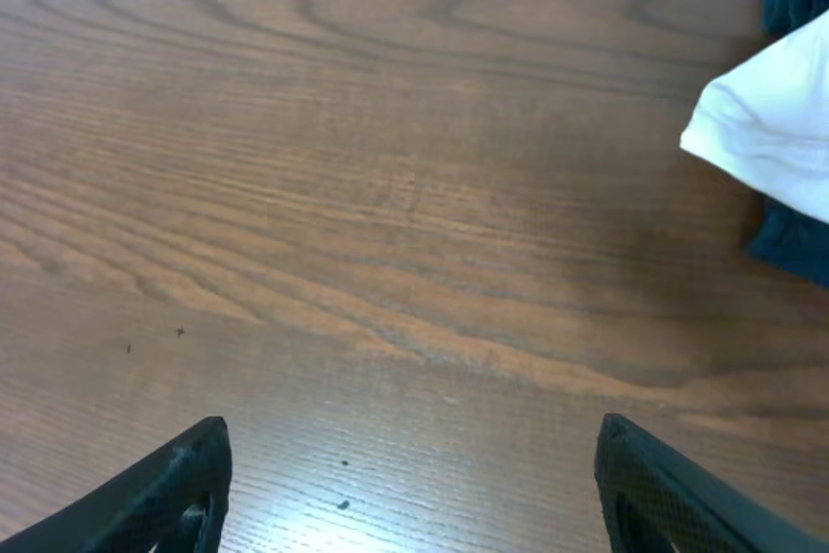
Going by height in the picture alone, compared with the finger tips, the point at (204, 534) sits lower.
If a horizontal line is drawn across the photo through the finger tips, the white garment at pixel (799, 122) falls above it.
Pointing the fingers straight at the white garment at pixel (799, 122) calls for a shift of 178 mm right and 41 mm up.
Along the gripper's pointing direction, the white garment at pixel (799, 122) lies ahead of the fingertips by 166 mm.
